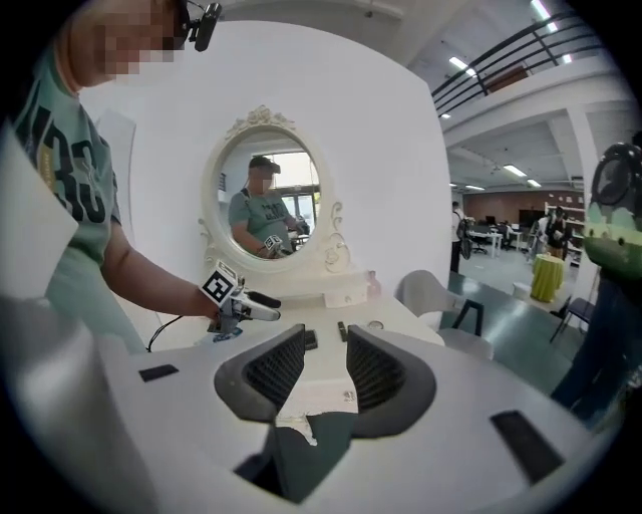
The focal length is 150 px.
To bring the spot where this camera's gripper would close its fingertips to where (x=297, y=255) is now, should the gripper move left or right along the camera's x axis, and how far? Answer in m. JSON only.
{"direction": "left", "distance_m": 0.110}

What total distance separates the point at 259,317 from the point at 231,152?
68.4 centimetres

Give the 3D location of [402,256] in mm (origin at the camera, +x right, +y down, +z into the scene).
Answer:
(403, 19, 732)

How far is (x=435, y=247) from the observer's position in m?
0.773

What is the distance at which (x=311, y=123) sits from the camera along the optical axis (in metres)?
0.530

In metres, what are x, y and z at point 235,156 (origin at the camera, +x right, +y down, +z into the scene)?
(-0.395, -0.428, 0.546)

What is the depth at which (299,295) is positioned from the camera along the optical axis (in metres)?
0.552

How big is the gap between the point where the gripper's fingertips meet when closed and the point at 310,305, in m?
0.545

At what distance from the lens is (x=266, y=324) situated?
50.6 cm

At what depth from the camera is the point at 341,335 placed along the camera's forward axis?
1.414 ft

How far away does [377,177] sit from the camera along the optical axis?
2.065 ft

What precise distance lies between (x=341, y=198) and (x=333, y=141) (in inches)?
10.09

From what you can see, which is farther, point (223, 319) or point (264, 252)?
point (264, 252)

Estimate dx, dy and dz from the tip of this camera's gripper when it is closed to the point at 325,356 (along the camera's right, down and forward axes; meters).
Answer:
(0.009, 0.224, 0.250)

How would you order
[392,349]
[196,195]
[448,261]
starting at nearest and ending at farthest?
[392,349] → [196,195] → [448,261]

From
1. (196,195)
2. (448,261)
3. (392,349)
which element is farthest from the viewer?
(448,261)

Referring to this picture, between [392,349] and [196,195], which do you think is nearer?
[392,349]

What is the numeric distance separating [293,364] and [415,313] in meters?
0.880

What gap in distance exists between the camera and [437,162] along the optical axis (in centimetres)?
68.2

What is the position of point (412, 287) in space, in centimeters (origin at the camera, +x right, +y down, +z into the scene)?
(47.0, 18.6, 73.1)

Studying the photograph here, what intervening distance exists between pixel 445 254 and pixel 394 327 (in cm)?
68.9

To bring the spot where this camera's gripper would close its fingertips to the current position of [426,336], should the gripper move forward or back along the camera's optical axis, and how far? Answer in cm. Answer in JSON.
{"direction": "forward", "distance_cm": 26.0}

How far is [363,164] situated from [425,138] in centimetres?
47.9

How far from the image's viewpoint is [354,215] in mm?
640

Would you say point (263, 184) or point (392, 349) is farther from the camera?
point (263, 184)

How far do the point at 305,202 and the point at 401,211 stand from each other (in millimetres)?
464

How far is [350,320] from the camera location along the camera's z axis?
50.0 centimetres
